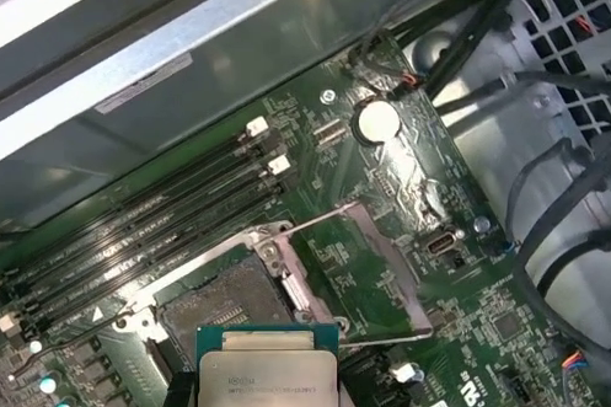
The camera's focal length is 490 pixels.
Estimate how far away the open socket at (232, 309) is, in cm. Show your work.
Actual size ≈ 5.6 cm
Edges: (177, 342), (274, 285)
Apparent size = √((274 − 177)² + (342 − 285)²) = 113 px
Distance from the camera = focal length × actual size / apparent size = 490 × 5.6 / 113 = 24.3 cm
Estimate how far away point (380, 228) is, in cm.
24.6
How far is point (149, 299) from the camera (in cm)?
24.4
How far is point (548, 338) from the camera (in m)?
0.247
